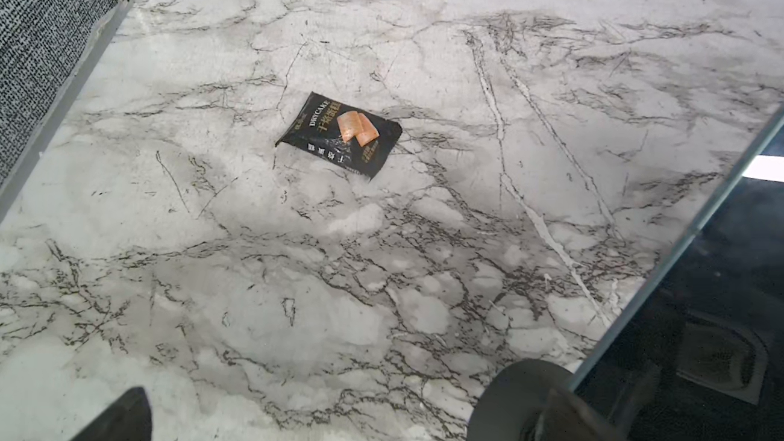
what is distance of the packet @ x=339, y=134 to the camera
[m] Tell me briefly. Depth: 0.281 metres.
